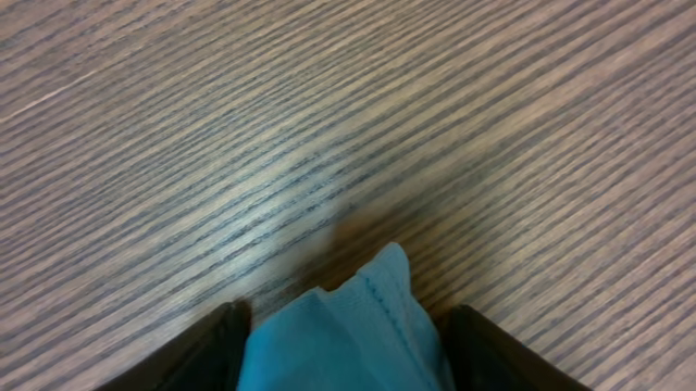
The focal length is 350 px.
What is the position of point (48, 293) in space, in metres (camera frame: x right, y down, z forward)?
(-0.084, 0.028, 0.099)

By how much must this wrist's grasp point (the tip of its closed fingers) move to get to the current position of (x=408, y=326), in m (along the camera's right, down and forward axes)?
(0.016, -0.002, -0.007)

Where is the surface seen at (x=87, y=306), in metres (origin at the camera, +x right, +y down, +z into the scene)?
(-0.073, 0.032, 0.099)

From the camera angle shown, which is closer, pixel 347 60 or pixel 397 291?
pixel 397 291

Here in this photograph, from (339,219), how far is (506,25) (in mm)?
81

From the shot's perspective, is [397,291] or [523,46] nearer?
[397,291]

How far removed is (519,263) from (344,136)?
0.063 metres

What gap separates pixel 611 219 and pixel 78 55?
0.556 ft

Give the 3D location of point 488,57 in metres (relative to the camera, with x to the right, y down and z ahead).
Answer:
(0.045, -0.043, 0.109)

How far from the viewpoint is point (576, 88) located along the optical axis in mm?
108

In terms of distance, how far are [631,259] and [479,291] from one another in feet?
0.149

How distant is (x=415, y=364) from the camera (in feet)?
0.281

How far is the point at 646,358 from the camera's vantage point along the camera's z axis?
97 millimetres

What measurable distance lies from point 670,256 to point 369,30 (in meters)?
0.111

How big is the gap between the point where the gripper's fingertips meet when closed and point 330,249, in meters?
0.020

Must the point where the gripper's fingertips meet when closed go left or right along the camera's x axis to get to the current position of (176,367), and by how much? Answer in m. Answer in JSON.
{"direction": "left", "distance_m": 0.029}

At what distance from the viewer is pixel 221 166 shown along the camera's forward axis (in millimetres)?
104

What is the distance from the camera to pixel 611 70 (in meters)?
0.109

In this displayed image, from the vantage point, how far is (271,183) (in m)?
0.104

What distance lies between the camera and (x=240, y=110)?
10.7 centimetres

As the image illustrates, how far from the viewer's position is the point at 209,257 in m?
0.101

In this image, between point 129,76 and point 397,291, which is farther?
point 129,76

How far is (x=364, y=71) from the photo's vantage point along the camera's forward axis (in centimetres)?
10.9

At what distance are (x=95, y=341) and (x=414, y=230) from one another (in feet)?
0.312
